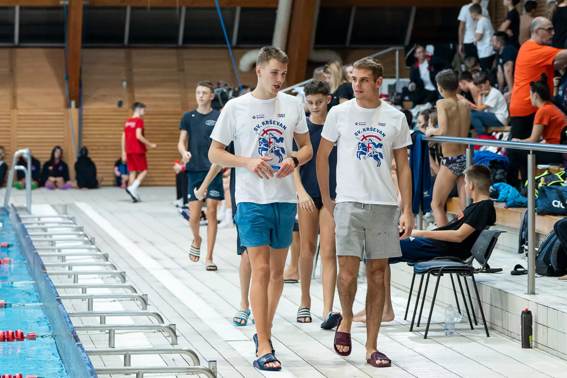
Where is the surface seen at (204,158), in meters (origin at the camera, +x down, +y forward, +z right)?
(-0.28, 15.97, -0.72)

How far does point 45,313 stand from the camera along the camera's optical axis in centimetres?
1367

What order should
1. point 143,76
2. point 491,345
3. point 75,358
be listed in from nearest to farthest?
point 75,358 → point 491,345 → point 143,76

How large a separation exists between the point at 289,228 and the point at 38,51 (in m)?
28.0

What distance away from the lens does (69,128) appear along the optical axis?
3583 cm

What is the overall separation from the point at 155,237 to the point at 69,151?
1539 cm

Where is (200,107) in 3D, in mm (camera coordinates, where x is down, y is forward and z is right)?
(-749, 16026, -758)

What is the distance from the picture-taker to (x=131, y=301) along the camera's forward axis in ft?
43.9

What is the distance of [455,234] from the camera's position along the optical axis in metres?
11.5

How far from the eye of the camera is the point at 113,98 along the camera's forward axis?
36.3 meters

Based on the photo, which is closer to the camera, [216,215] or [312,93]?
[312,93]

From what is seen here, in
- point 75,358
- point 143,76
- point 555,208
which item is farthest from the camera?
point 143,76

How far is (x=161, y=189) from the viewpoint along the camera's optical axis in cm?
3429

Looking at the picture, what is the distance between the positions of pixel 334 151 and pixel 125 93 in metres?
25.0

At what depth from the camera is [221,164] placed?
31.3ft

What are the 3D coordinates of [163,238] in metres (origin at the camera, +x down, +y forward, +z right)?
(0.58, 20.55, -1.41)

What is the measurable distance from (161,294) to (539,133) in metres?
3.77

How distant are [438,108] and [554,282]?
3250mm

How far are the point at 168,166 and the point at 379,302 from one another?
86.3 ft

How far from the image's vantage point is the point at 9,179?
25199 mm

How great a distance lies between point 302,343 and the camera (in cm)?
1086

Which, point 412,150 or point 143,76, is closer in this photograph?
point 412,150

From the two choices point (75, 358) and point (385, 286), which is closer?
point (75, 358)
